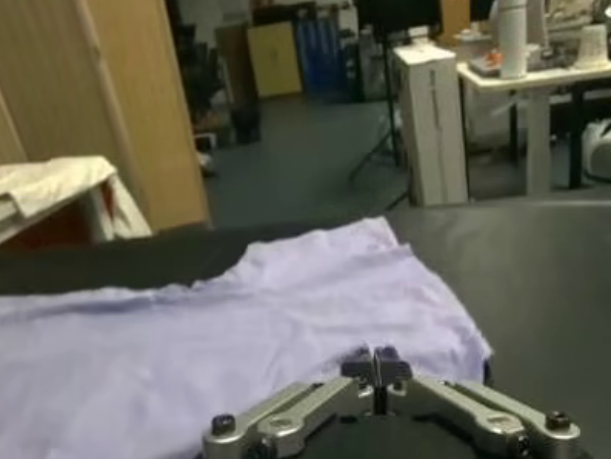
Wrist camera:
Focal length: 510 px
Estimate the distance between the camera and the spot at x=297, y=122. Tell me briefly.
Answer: Estimated at 558 cm.
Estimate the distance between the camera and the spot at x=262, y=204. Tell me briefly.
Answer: Estimated at 328 cm.
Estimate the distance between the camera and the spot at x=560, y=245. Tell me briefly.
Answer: Estimated at 43 cm.
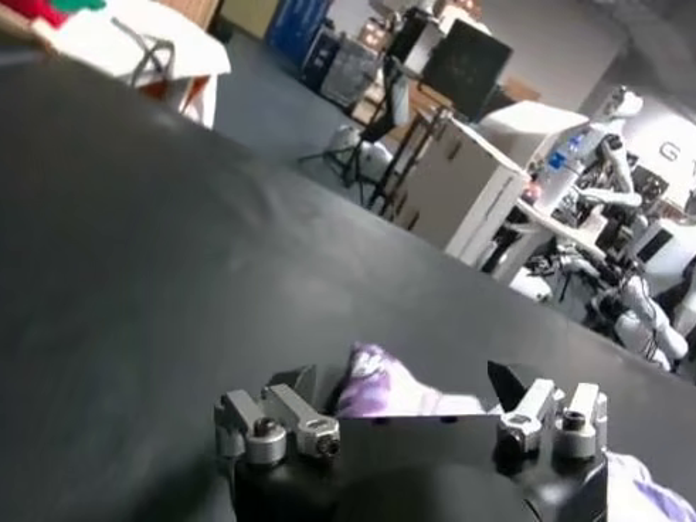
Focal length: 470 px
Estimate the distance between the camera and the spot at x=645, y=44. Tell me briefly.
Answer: Estimated at 521 cm.
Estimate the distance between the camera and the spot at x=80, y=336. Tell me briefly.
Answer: Estimated at 23 cm.
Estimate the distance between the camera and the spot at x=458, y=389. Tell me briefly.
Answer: Estimated at 36 cm.
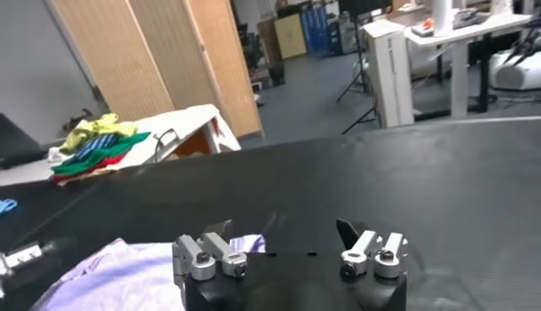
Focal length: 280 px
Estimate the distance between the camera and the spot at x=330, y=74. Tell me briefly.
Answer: Estimated at 460 cm.
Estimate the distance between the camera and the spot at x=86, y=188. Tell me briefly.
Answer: Estimated at 77 cm.
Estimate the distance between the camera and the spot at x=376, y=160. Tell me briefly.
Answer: Estimated at 47 cm.
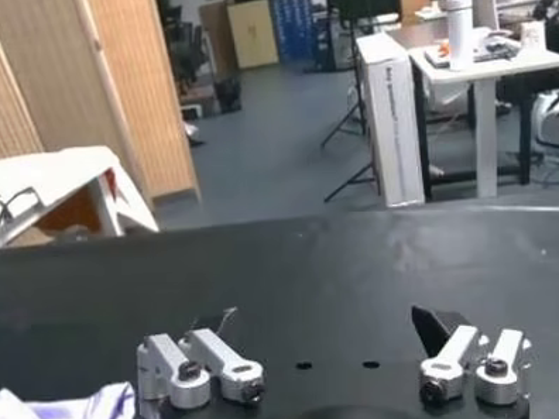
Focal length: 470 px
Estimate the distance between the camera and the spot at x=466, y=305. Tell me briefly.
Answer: Estimated at 43 cm.
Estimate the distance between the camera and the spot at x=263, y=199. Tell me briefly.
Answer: Estimated at 280 cm.
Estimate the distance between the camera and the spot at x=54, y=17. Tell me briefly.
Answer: Estimated at 214 cm.
